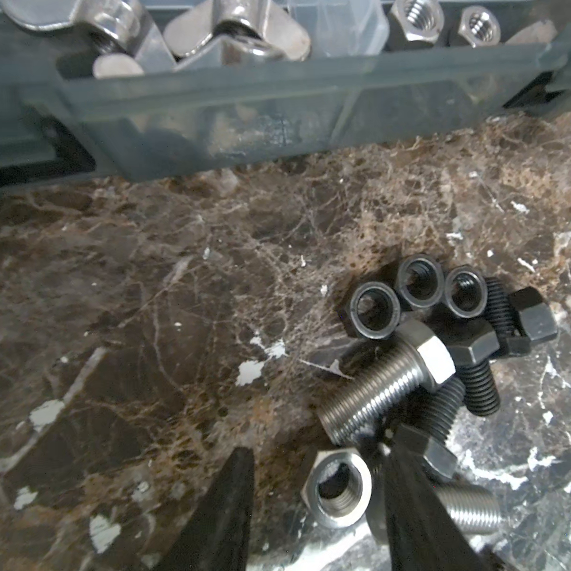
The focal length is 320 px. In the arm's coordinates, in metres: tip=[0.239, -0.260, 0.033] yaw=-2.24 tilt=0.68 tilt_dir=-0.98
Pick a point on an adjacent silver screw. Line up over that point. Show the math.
Adjacent silver screw: at (389, 390)
Spot straight below the gripper: (302, 448)
Error right in the picture ~ 0.029 m
Error up in the picture ~ 0.019 m
Picture right, in the arm's axes = (cos(yaw), sin(yaw)) = (cos(-2.24), sin(-2.24)) = (-0.620, -0.784)
Picture up, in the arm's axes = (-sin(yaw), cos(yaw)) = (0.784, -0.620)
Move = error right * picture right + error up * picture up = 0.029 * (-0.620, -0.784) + 0.019 * (0.784, -0.620) = (-0.003, -0.035) m
New position = tip + move = (0.239, -0.260) + (-0.003, -0.035) = (0.236, -0.295) m
Distance to move = sqrt((-0.003)**2 + (-0.035)**2) = 0.035 m
Lined up to begin with (within 0.02 m)? 0.035 >= 0.02, so no
